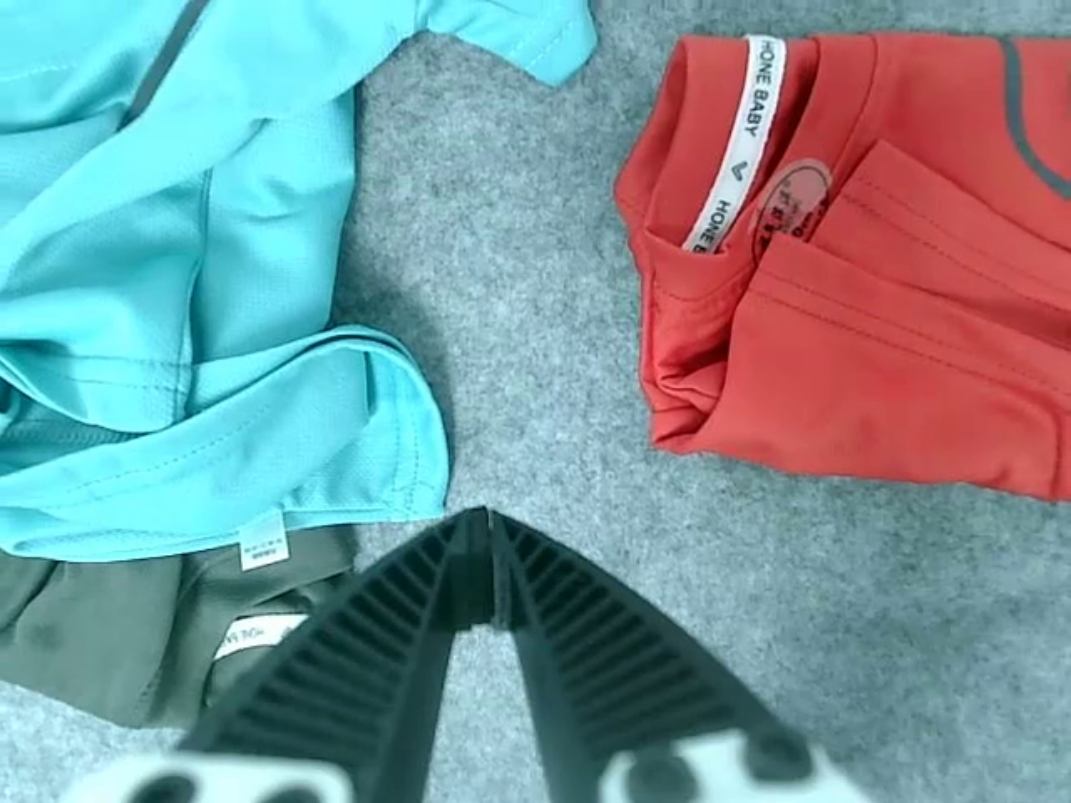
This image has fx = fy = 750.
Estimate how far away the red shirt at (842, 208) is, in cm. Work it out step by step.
Physical span: about 13.0 cm
Endpoints: (842, 35), (842, 475)
Span in pixels = 475 - 35 = 440 px
Distance = focal length * physical span / span in pixels = 750 * 13.0 / 440 = 22.2 cm
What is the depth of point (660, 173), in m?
0.218
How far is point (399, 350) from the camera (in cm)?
23.1
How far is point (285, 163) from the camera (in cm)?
22.5
